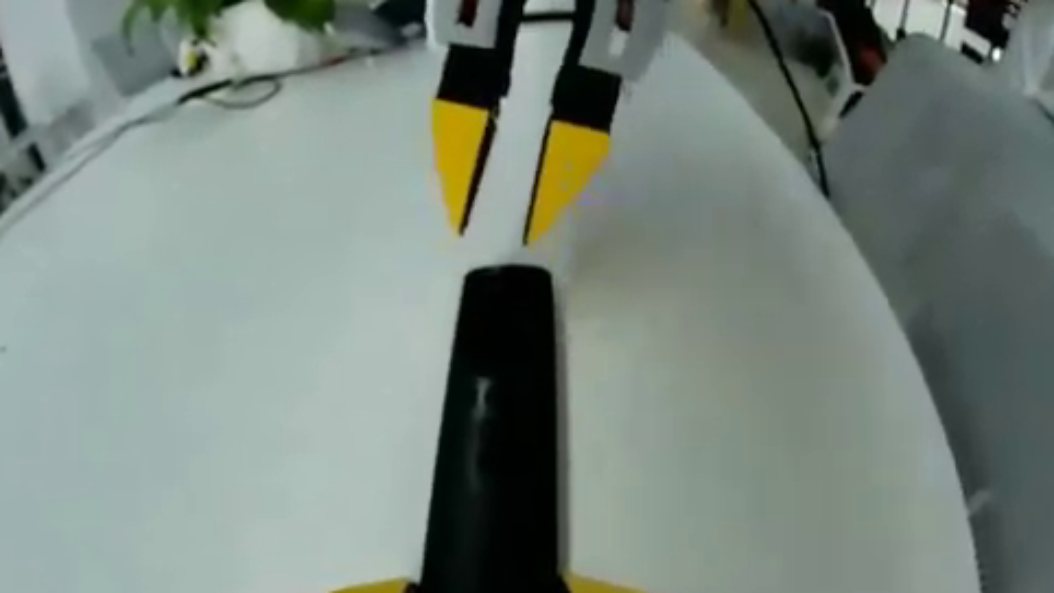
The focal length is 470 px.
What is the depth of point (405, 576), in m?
0.13
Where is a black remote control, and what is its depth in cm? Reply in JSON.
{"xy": [488, 467], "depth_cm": 13.6}
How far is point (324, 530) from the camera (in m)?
0.14
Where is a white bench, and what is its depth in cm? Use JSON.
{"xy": [121, 443], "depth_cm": 16.4}
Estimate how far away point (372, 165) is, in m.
0.30
